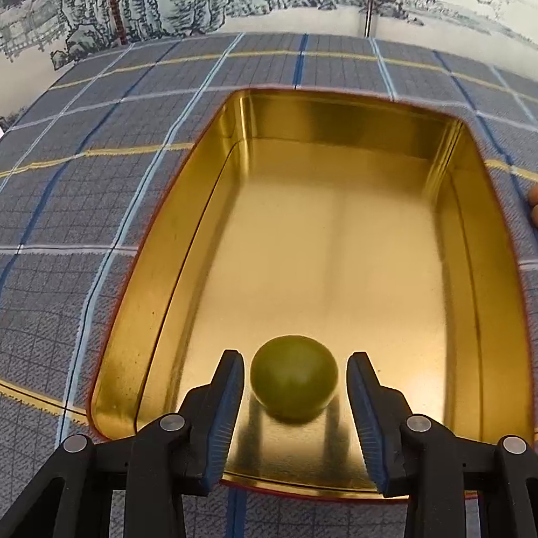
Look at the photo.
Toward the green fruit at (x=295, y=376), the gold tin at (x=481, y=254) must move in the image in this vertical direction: down.
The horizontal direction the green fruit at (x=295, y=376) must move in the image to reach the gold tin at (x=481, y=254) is right.
